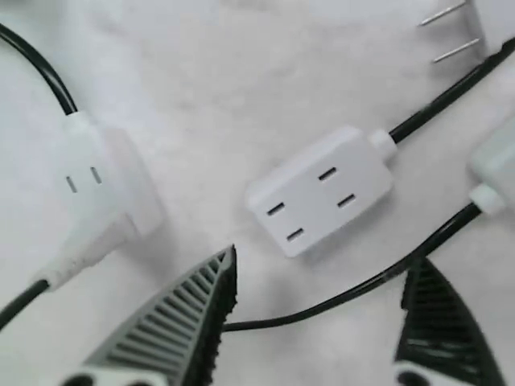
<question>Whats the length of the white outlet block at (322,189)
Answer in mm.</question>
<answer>53 mm</answer>
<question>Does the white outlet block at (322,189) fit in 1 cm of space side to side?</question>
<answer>No</answer>
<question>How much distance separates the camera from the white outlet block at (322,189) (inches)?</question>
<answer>5 in</answer>
